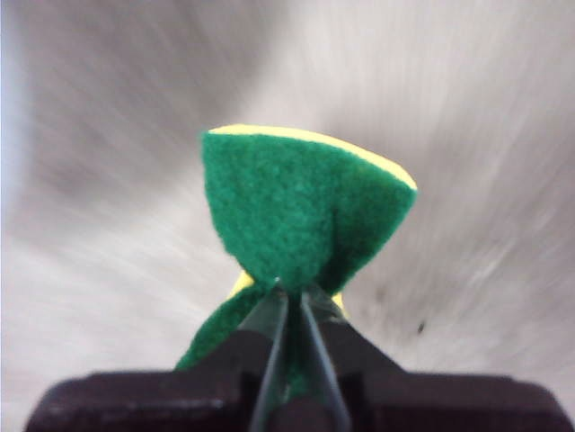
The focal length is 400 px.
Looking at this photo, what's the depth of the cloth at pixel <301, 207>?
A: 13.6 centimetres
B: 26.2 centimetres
A: 13.6 centimetres
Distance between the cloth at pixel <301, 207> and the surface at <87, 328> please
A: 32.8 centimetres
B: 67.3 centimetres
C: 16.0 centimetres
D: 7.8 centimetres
C: 16.0 centimetres
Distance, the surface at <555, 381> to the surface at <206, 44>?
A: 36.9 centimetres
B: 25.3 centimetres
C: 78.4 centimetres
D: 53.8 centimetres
B: 25.3 centimetres
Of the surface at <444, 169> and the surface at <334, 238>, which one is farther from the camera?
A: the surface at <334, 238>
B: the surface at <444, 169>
B: the surface at <444, 169>
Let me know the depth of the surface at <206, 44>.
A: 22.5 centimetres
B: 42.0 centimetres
A: 22.5 centimetres
